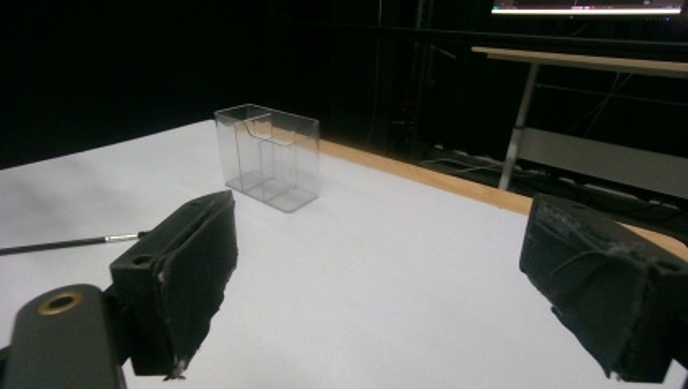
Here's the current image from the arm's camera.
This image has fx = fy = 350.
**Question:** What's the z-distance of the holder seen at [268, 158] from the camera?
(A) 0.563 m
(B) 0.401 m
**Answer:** B

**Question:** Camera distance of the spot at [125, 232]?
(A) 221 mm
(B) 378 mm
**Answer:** B

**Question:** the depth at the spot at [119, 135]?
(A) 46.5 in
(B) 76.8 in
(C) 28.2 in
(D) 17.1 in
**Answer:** A

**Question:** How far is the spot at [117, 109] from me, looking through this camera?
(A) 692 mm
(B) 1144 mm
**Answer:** B

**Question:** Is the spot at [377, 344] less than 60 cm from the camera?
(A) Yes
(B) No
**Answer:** A

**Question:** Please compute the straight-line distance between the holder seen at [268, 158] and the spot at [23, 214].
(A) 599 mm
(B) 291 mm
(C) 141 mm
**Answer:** B

